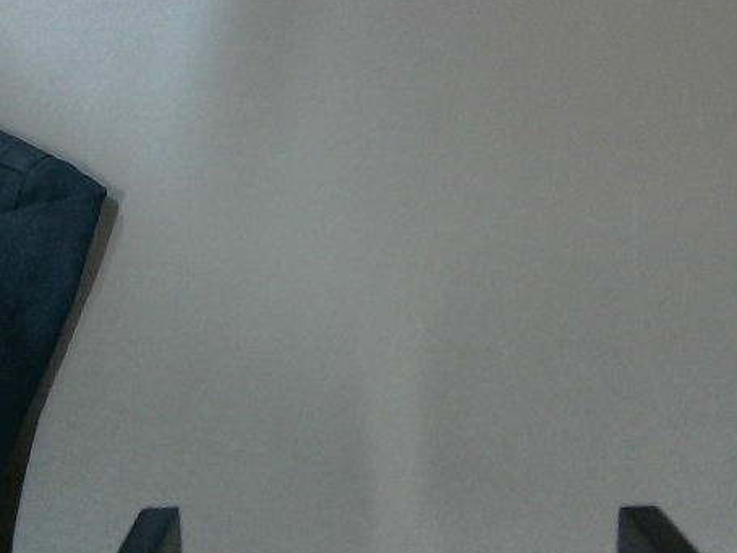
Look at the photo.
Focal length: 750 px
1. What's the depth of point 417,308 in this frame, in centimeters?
From the lens, point 417,308 is about 24.6 cm away.
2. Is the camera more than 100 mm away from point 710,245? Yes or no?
Yes
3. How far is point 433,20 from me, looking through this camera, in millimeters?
The distance between the lens and point 433,20 is 281 mm.
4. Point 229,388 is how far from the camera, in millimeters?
The camera is separated from point 229,388 by 241 mm.
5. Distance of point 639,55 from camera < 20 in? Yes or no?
Yes
